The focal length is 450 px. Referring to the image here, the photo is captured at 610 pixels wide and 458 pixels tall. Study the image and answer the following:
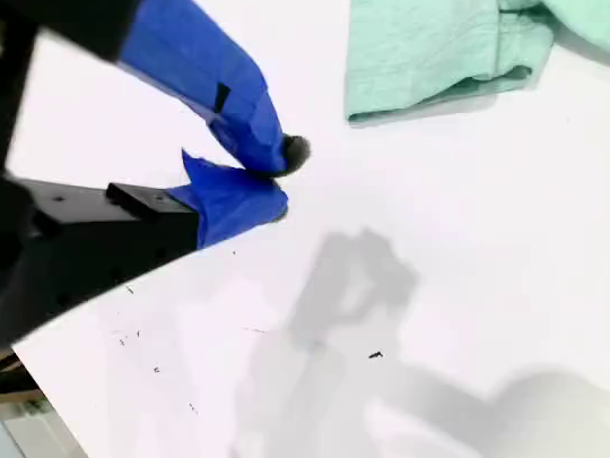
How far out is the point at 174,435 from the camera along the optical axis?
0.649 ft

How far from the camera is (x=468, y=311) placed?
13.8 centimetres

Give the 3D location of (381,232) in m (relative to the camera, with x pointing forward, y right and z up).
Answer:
(0.151, 0.026, -0.001)

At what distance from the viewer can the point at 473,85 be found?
0.135 meters

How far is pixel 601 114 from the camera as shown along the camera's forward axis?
120 millimetres

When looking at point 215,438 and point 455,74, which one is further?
point 215,438

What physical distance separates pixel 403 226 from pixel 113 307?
0.493ft

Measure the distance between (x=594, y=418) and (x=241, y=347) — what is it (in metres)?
0.120

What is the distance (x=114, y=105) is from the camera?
0.735 ft

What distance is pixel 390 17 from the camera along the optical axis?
14.4cm

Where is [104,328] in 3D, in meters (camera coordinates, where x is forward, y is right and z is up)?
(0.223, -0.101, -0.050)

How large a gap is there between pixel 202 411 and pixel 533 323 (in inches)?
5.31

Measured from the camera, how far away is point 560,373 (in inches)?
4.95

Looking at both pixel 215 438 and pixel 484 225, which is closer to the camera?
pixel 484 225

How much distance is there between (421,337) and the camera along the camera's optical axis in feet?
0.474

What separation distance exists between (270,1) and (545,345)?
0.156 meters

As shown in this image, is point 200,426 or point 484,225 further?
point 200,426

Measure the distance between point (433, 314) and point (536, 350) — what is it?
1.20 inches

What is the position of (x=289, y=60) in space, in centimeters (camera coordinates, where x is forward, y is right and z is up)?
(17.0, -0.6, 6.4)

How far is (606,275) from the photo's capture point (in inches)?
4.78

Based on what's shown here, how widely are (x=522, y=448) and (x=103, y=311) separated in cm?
19.0
